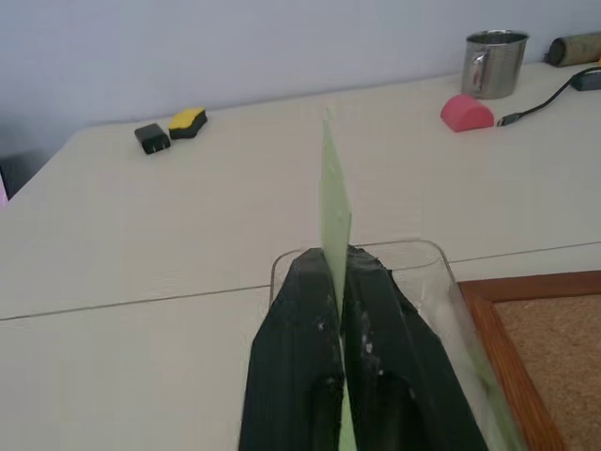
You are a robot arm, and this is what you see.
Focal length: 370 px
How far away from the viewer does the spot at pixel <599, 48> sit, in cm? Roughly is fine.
57 cm
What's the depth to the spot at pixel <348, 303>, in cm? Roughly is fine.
7 cm
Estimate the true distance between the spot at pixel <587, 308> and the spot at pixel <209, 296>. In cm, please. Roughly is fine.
24 cm
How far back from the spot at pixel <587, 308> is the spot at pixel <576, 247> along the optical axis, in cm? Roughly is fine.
5 cm
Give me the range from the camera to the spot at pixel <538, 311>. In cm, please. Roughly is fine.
22 cm
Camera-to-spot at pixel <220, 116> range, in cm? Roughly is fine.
58 cm
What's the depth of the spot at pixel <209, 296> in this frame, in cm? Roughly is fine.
27 cm
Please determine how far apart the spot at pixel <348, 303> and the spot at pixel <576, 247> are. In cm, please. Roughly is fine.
28 cm
